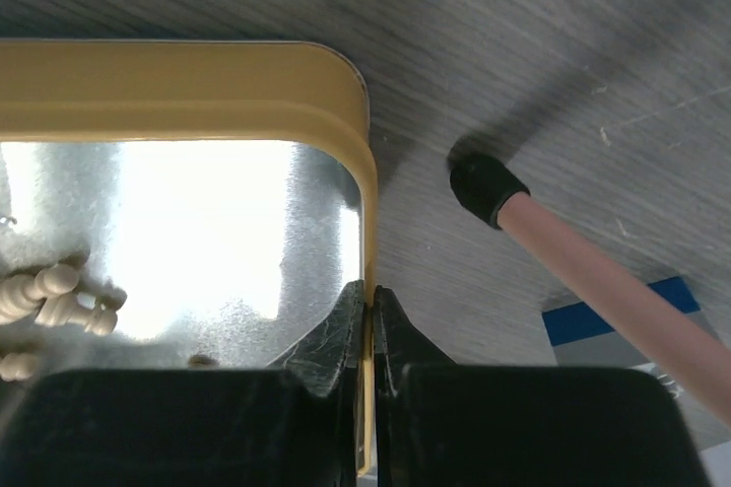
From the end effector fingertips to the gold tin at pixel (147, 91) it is 0.087 m.
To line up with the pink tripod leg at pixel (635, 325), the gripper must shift right.
